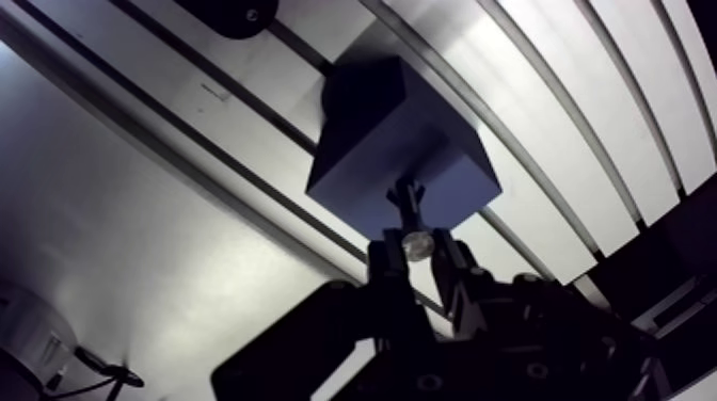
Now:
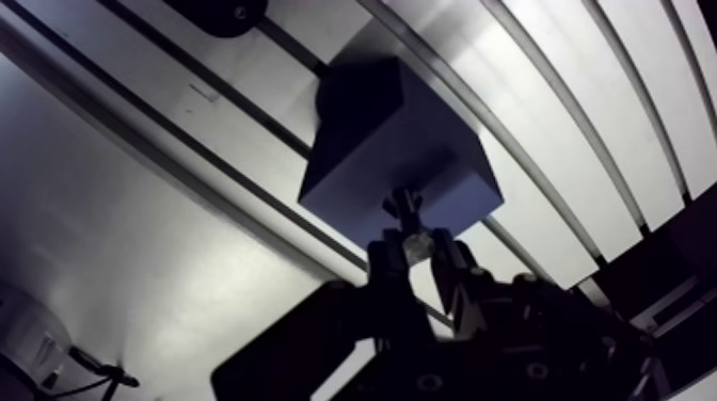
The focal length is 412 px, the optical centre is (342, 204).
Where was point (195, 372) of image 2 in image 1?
[200, 370]
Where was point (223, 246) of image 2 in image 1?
[231, 242]
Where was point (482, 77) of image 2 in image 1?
[482, 76]
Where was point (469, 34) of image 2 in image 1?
[469, 35]
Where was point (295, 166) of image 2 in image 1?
[301, 163]
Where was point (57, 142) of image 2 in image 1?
[68, 140]
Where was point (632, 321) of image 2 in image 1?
[633, 323]
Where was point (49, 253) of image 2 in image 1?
[57, 251]
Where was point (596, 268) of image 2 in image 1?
[595, 262]
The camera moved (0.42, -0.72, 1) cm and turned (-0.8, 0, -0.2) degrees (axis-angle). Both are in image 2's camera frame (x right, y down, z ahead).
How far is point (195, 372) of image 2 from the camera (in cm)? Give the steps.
Match in image 1: (200, 370)
Lens distortion: too large to triangulate
Depth ≈ 45.7 cm
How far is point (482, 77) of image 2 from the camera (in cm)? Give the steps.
Match in image 1: (482, 76)
Lens distortion: too large to triangulate
Depth ≈ 22.6 cm
